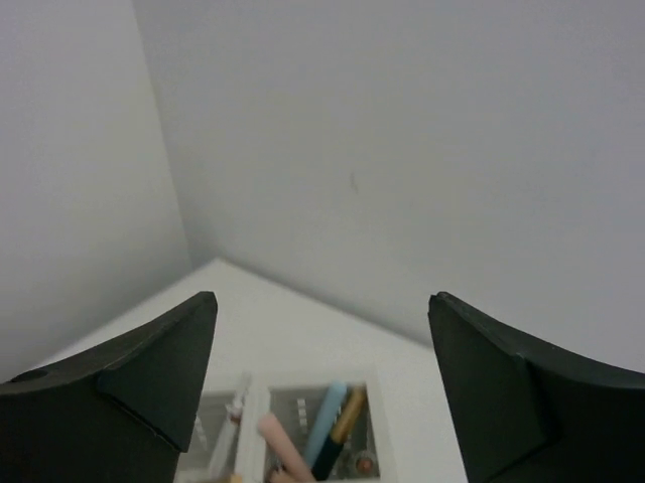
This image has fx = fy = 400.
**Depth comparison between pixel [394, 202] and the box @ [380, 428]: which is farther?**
pixel [394, 202]

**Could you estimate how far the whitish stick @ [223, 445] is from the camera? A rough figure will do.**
roughly 11 inches

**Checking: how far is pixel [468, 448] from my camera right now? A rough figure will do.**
roughly 4 inches

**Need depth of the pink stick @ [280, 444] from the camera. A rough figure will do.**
roughly 11 inches

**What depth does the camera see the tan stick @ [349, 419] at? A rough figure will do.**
roughly 12 inches

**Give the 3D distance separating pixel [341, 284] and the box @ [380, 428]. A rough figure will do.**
roughly 12 inches

